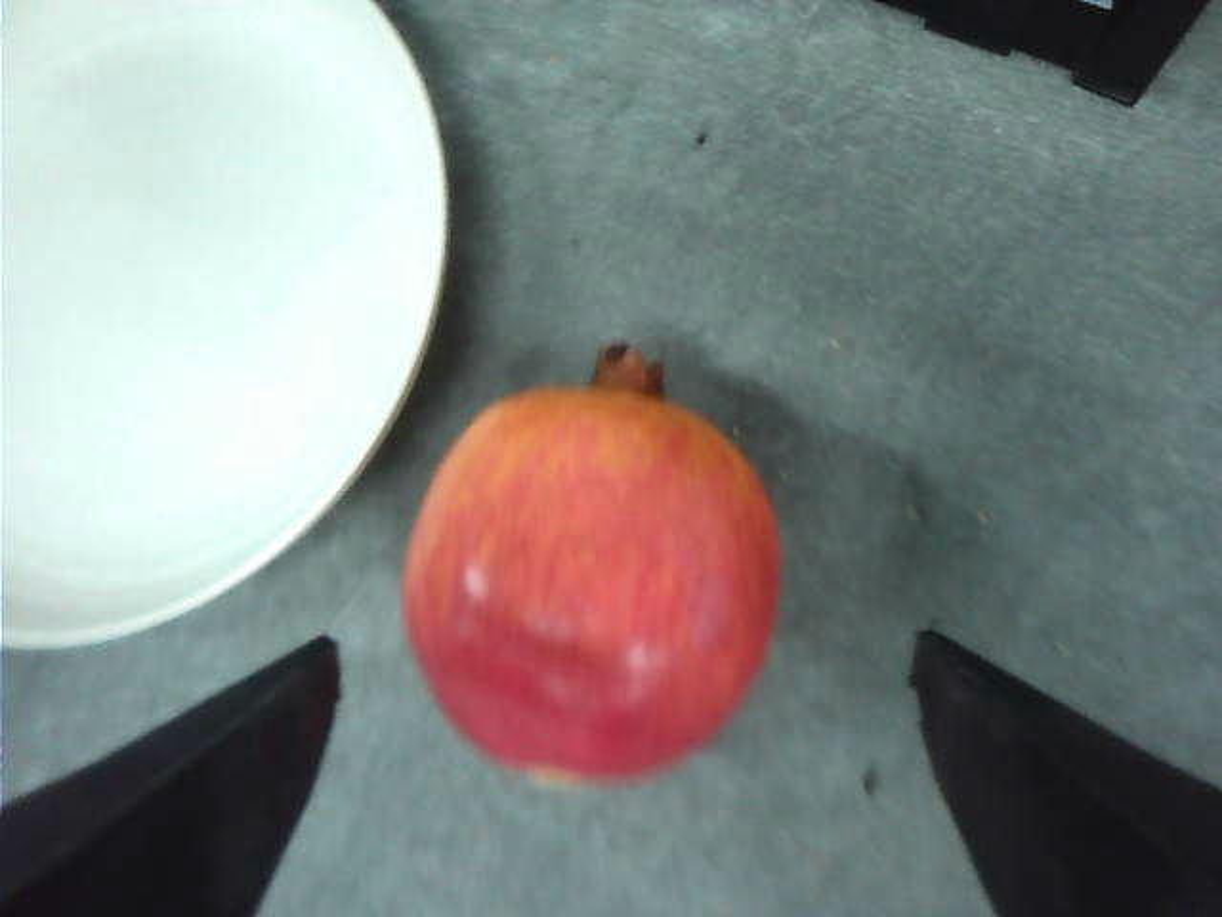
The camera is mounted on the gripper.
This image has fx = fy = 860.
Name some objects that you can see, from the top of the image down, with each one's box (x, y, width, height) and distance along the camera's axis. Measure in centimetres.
white plate: [2, 0, 443, 648], 24.9 cm
red pomegranate: [403, 344, 376, 435], 14.4 cm

